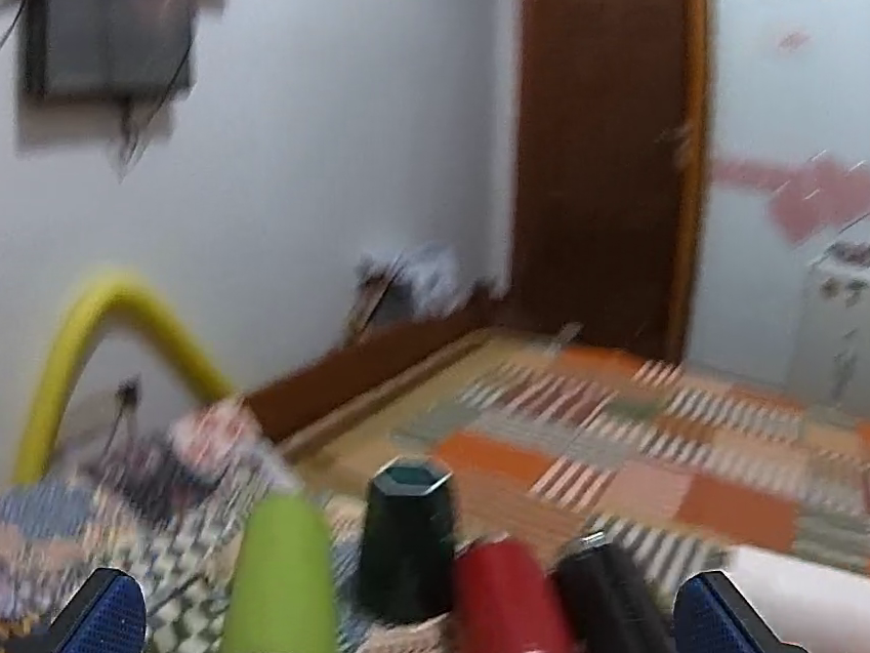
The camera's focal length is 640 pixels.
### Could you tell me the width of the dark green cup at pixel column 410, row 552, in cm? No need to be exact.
Close to 6 cm.

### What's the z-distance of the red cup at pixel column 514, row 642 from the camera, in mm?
The red cup at pixel column 514, row 642 sits about 299 mm away.

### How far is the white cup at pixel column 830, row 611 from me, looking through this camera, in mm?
268 mm from the camera.

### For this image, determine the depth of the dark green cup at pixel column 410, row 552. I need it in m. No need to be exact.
Somewhere near 0.38 m.

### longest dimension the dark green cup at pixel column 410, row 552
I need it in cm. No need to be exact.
Around 11 cm, longest side.

